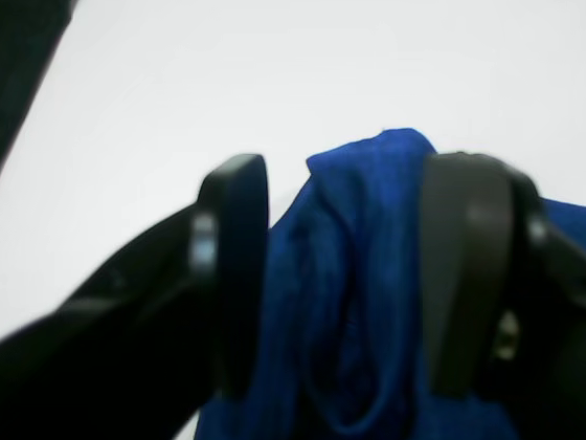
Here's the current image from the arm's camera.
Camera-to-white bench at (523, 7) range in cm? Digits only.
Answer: 21.2
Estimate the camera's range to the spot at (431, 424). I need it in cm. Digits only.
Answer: 14.7
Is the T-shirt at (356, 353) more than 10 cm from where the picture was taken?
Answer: Yes.
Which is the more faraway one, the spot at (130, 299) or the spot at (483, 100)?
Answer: spot at (483, 100)
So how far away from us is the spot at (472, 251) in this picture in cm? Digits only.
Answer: 8.2
